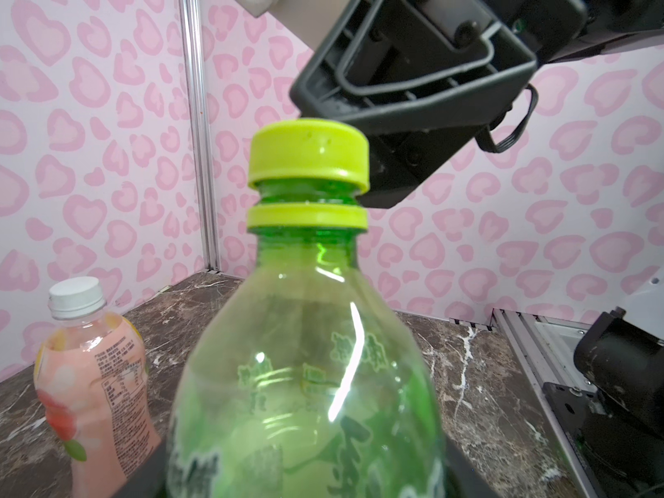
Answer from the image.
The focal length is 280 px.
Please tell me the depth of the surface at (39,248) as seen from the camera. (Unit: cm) I'd estimate 41.0 cm.
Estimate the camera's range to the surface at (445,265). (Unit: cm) I'd say 64.7 cm.
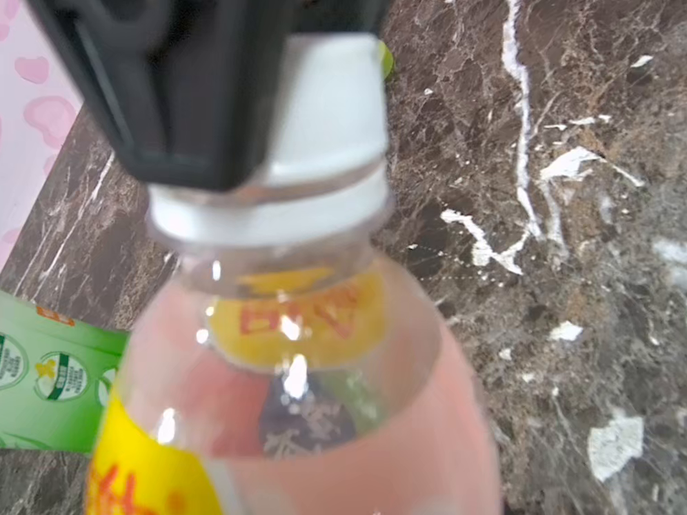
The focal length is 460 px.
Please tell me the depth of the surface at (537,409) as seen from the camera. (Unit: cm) I'd estimate 19.0 cm.
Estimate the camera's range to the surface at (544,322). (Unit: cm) I'd say 20.0 cm.
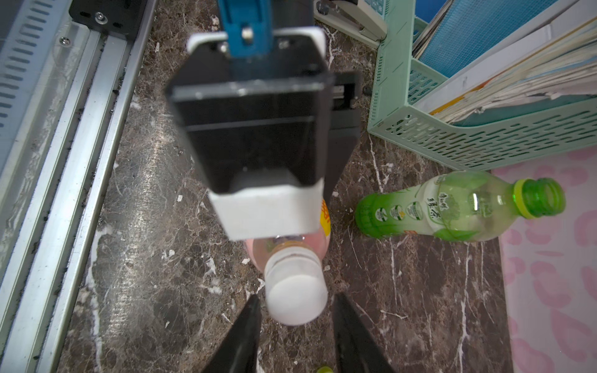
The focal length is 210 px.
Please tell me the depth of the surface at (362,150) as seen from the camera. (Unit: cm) I'd estimate 37.9 cm.
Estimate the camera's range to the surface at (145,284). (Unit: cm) I'd say 25.0 cm.
